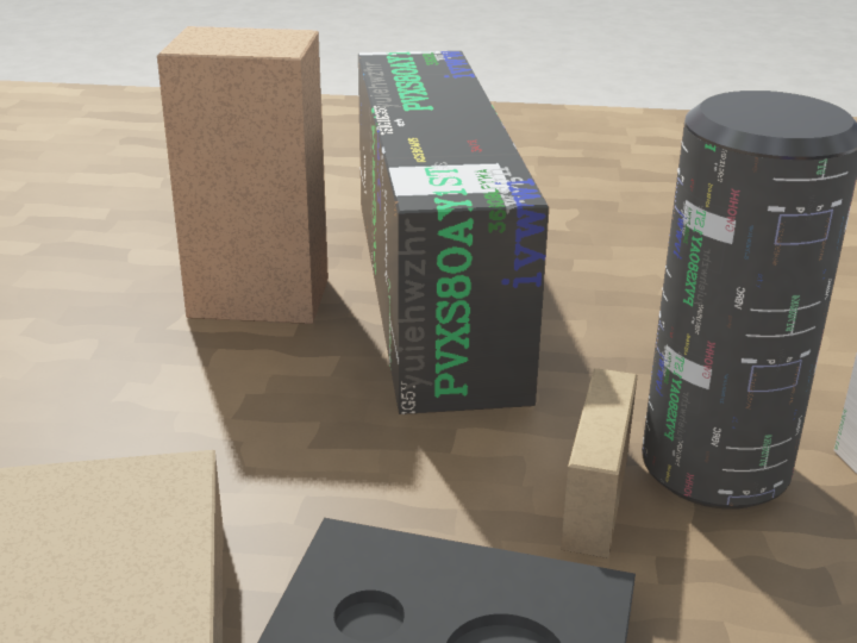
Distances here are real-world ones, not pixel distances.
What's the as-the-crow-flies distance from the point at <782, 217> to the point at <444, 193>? 126 millimetres.
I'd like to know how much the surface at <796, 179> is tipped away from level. 90 degrees.
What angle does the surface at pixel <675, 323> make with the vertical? 0 degrees.
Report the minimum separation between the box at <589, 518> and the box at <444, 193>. 31 millimetres.
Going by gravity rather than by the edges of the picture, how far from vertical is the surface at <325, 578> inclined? 90 degrees.
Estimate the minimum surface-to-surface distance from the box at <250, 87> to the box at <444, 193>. 22 millimetres.
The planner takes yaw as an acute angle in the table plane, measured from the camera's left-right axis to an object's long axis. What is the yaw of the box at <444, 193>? 83 degrees.
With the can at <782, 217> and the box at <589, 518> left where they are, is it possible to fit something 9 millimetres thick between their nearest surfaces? Nope.
